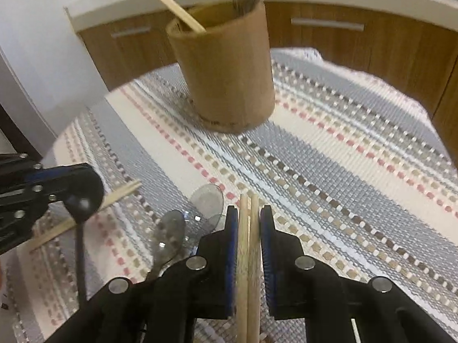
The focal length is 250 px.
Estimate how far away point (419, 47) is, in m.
0.394
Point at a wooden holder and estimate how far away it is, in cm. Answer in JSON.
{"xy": [225, 63], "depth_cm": 21.0}
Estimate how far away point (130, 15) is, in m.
0.500
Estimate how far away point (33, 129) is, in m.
0.573
